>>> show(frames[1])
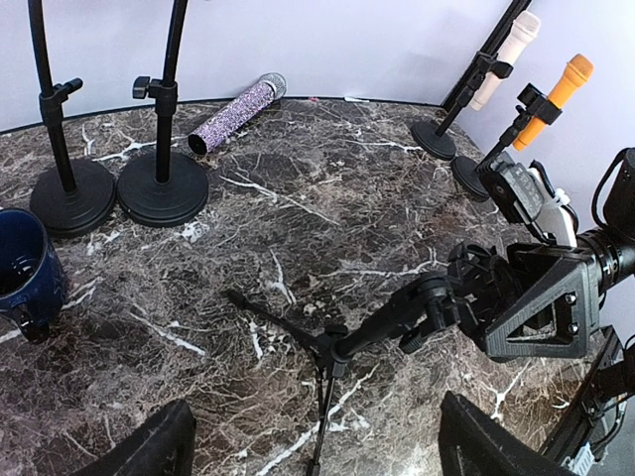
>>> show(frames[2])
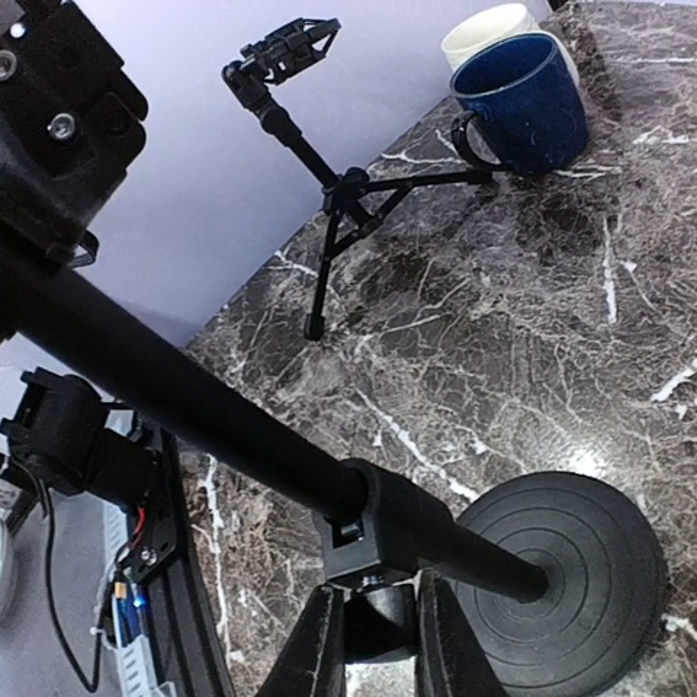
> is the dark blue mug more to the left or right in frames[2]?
right
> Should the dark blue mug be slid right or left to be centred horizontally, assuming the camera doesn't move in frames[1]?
right
